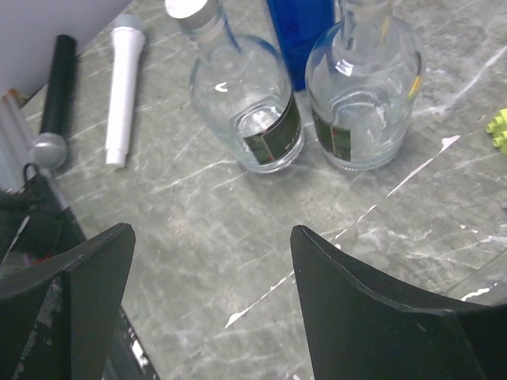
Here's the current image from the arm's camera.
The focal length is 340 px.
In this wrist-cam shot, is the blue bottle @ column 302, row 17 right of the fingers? Yes
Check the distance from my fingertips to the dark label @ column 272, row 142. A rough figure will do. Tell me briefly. Looks like 8 inches.
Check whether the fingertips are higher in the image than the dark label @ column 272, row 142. No.
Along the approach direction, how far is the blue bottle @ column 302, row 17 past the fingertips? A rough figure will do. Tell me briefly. The blue bottle @ column 302, row 17 is 10 inches ahead.
